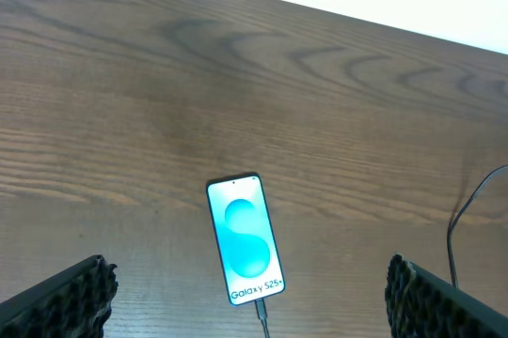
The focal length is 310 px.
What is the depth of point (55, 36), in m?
0.398
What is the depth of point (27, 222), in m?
0.346
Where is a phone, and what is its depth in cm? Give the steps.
Location: (254, 278)
Edges: (232, 176), (258, 297)
Span in the image = sqrt((258 - 232)^2 + (297 - 176)^2) = 124 px
Actual span: about 15.9 cm
Distance = focal length * actual span / span in the image = 310 * 15.9 / 124 = 39.8 cm
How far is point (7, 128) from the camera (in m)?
0.361
